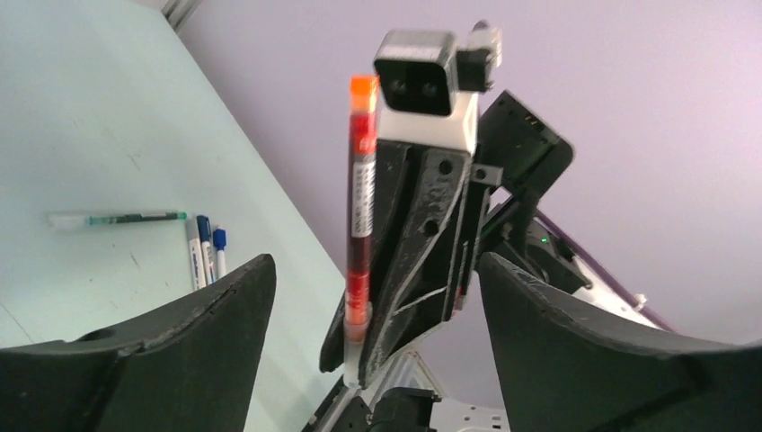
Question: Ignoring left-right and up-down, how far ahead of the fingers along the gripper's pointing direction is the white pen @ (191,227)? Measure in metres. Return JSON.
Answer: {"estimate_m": 0.224}

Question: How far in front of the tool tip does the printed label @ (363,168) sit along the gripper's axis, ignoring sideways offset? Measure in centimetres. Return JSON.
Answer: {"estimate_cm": 1.9}

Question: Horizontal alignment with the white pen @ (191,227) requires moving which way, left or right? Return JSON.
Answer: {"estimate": "left"}

